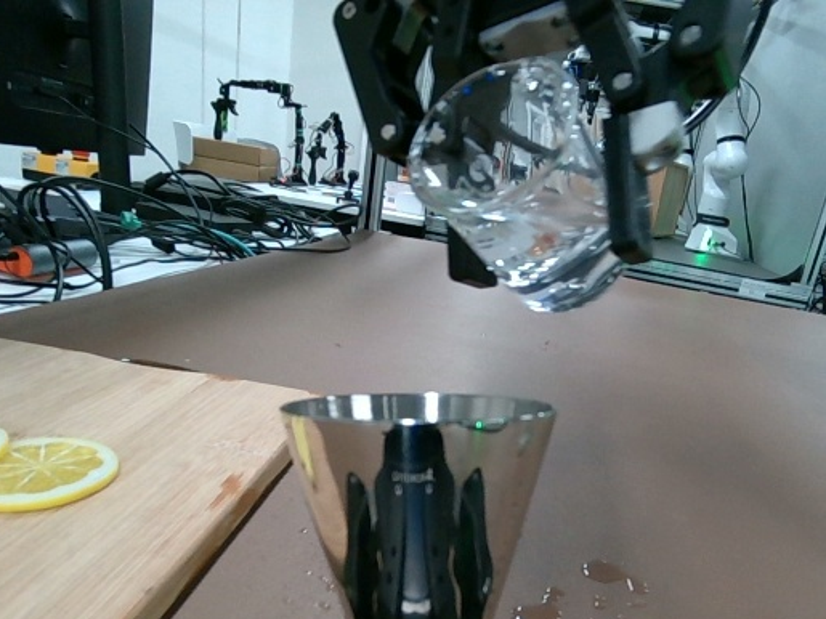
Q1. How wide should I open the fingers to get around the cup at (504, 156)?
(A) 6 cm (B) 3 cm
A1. (A) 6 cm

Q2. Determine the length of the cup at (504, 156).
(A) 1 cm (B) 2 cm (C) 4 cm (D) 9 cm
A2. (D) 9 cm

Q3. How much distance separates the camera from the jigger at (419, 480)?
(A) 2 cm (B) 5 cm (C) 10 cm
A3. (C) 10 cm

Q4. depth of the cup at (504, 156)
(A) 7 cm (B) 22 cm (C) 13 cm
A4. (B) 22 cm

